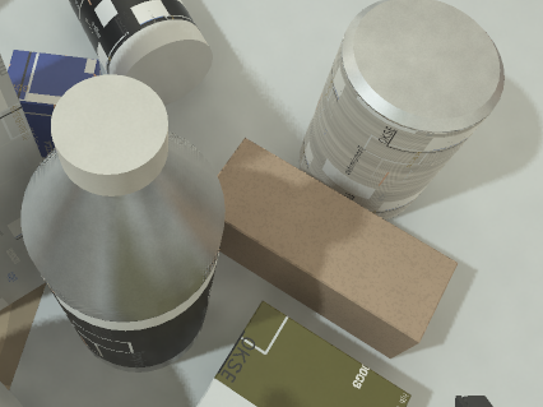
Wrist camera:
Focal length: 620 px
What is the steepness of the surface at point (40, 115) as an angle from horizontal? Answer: Around 90 degrees
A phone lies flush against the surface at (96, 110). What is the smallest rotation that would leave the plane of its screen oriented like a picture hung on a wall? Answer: Around 90 degrees
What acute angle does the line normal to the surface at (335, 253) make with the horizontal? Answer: Around 90 degrees
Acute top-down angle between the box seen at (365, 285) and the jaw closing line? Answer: Around 35 degrees
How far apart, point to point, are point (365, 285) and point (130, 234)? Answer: Around 15.3 centimeters
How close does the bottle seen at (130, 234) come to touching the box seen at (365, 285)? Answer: Around 1.4 centimeters
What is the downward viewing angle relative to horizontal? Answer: Around 65 degrees
